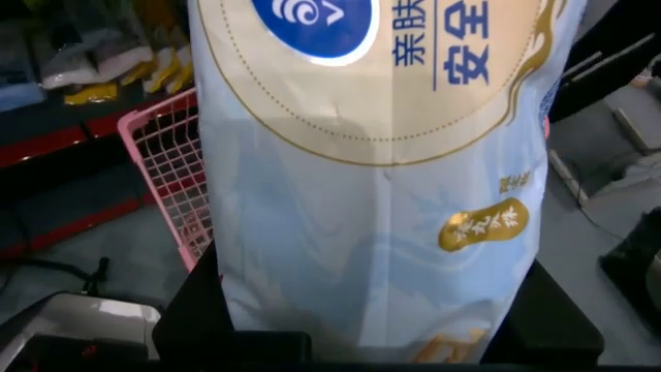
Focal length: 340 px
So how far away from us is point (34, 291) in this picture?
1.024 meters
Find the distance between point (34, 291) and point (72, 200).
0.288 meters
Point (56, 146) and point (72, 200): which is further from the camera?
point (72, 200)
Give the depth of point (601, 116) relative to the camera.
1.843 meters
